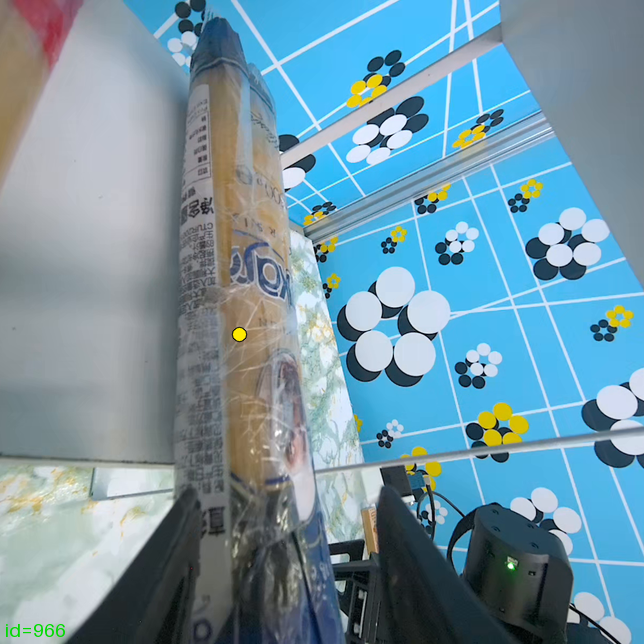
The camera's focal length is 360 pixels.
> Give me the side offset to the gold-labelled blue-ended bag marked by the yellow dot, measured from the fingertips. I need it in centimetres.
left by 1.5 centimeters
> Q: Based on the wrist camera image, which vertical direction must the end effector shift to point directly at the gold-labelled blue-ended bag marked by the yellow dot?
up
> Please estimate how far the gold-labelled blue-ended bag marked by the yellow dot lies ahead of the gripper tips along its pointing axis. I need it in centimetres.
4.2 centimeters
